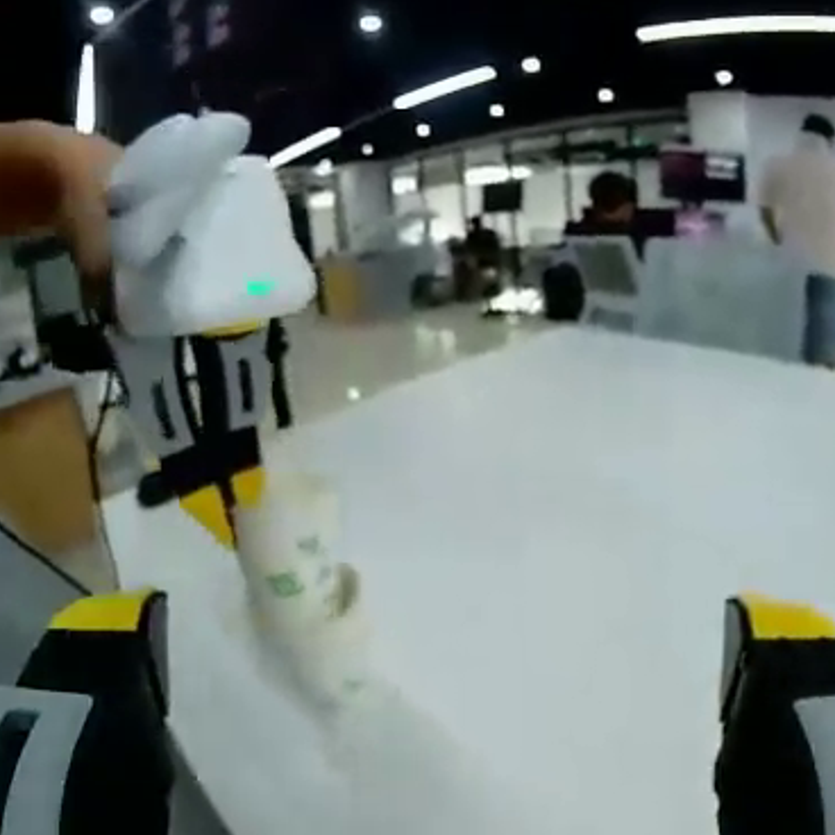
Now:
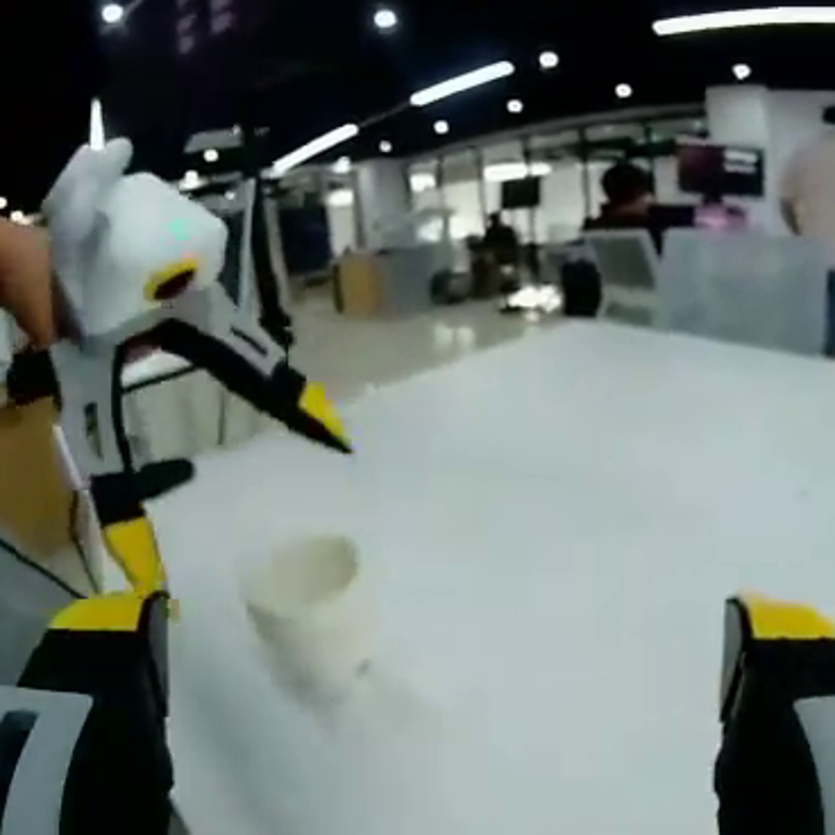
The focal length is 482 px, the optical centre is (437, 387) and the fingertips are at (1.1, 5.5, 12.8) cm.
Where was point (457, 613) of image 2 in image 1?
[451, 614]
